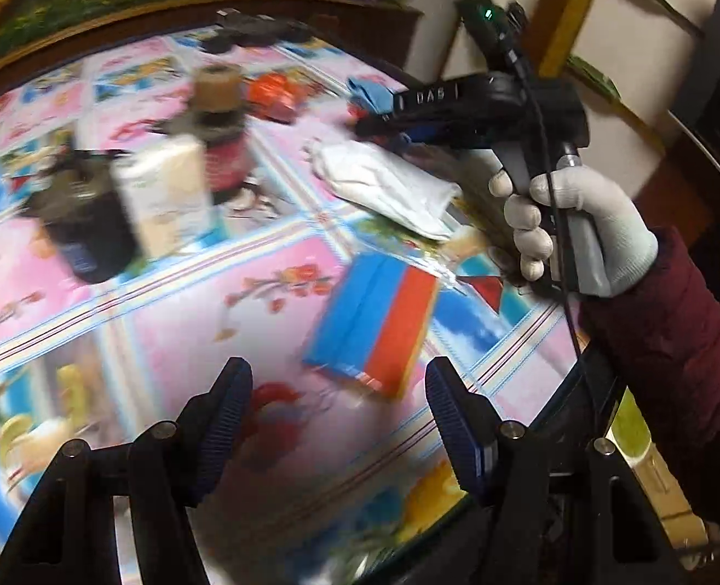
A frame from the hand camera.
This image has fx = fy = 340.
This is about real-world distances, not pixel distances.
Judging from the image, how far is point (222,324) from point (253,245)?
~2.3in
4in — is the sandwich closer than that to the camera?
This photo doesn't show any sandwich.
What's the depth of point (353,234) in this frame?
~8.8in
